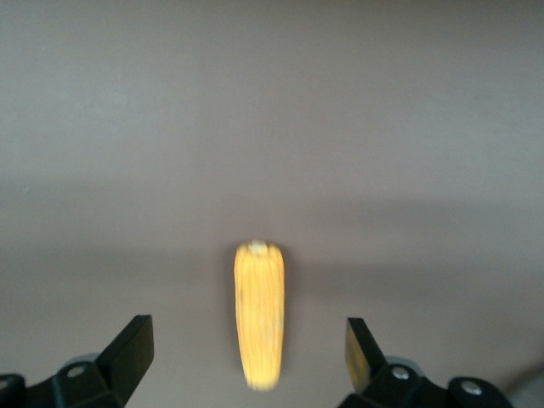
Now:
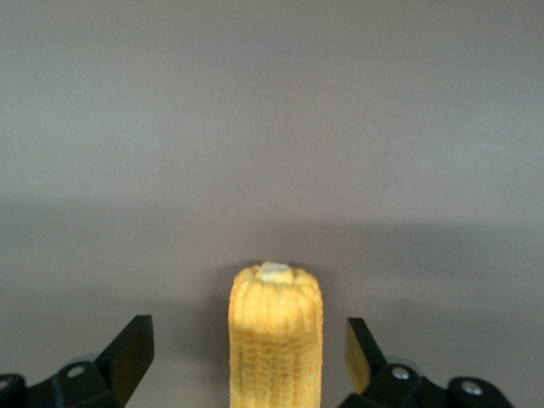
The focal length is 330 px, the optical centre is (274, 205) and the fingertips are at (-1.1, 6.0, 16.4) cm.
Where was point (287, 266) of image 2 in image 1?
[263, 244]
